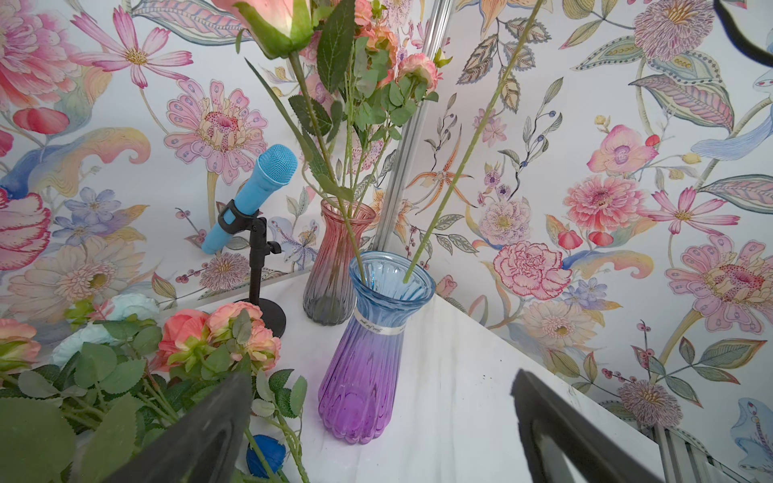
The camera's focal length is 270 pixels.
Across and up/down, how far is the blue microphone at (277, 162) from where the TCP is pointing?
A: left 5.3 inches, up 0.4 inches B: right 5.3 inches, up 0.4 inches
A
How far is the black stand at (261, 247) from where the fingertips are?
A: 23.6 inches B: 5.6 inches C: 14.6 inches D: 9.1 inches
C
how far the purple vase at (358, 386) from gripper fingers
A: 10.2 inches B: 16.9 inches C: 6.2 inches
A
